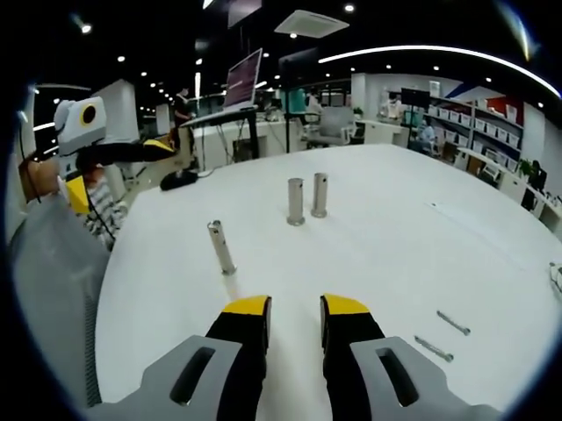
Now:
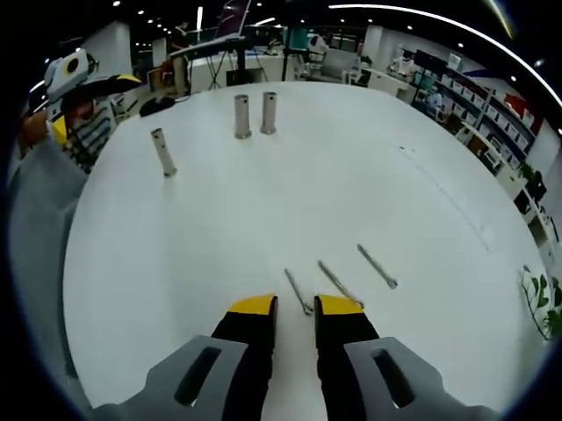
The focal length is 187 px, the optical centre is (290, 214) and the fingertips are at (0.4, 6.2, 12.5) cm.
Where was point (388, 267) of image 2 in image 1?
[455, 317]
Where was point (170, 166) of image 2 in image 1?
[230, 264]
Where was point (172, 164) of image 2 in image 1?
[231, 262]
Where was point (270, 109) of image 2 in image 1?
[322, 191]
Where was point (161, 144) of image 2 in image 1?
[220, 239]
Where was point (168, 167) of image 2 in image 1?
[227, 265]
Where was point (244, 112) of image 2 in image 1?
[299, 197]
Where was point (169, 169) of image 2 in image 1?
[228, 267]
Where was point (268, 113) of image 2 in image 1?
[320, 196]
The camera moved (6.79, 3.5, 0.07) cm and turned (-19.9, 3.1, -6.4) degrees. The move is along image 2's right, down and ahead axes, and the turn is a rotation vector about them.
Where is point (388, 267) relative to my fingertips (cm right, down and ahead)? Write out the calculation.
Match in image 1: (455, 317)
Lens distortion: too large to triangulate
Depth ~ 14.6 cm
Right of the camera ~ 8.8 cm
Down from the camera ~ 4.8 cm
From the fingertips = (right, down, depth) - fingertips = (8.8, 4.8, 14.6) - (0.4, 6.2, 12.5) = (8.4, -1.4, 2.1) cm
Between the fingers? no
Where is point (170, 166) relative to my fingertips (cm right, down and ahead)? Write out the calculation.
Match in image 1: (230, 264)
Lens distortion: too large to triangulate
Depth ~ 18.4 cm
Right of the camera ~ -14.3 cm
Down from the camera ~ -5.8 cm
From the fingertips = (right, down, depth) - fingertips = (-14.3, -5.8, 18.4) - (0.4, 6.2, 12.5) = (-14.7, -12.0, 5.9) cm
Between the fingers? no
